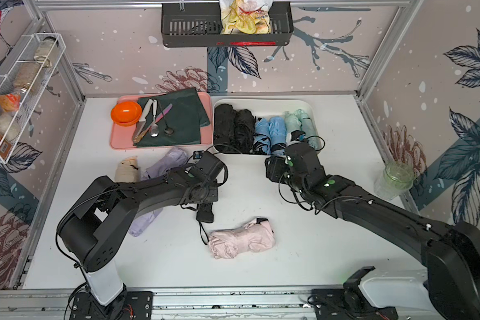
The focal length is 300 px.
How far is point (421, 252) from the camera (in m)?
0.457
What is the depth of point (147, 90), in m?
1.258
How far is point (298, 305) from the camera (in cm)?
75.8
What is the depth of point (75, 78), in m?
1.211
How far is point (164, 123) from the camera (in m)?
1.128
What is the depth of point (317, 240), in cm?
86.4
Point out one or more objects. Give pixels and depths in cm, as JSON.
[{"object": "blue patterned folded umbrella", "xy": [262, 131], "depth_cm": 104.9}, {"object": "black loose umbrella", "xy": [243, 122], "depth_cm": 105.0}, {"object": "white handled silver spoon", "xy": [154, 129], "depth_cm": 112.1}, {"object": "pink plastic tray", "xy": [131, 97], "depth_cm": 122.0}, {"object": "white wire spice rack", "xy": [14, 94], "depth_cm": 71.4}, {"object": "pink folded umbrella", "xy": [258, 234], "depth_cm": 81.4}]
